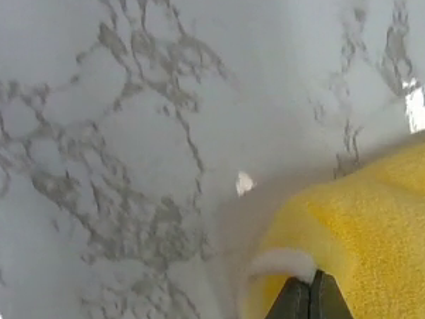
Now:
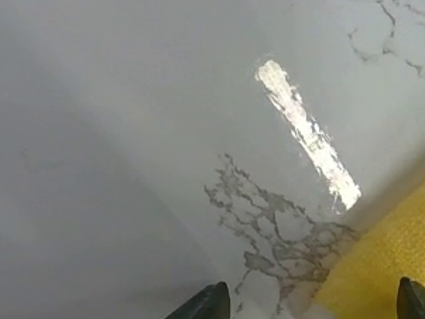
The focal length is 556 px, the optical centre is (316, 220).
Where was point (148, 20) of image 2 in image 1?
out of view
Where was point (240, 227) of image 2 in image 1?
out of view
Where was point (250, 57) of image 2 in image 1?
out of view
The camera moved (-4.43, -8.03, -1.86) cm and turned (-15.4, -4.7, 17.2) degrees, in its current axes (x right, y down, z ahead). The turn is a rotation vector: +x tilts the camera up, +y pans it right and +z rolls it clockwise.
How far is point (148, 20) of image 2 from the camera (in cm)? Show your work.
Same point in image 1: out of view, so can't triangulate
Estimated depth ≈ 12.6 cm
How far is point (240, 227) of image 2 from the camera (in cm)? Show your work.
Same point in image 1: out of view, so can't triangulate
Estimated depth ≈ 14.9 cm
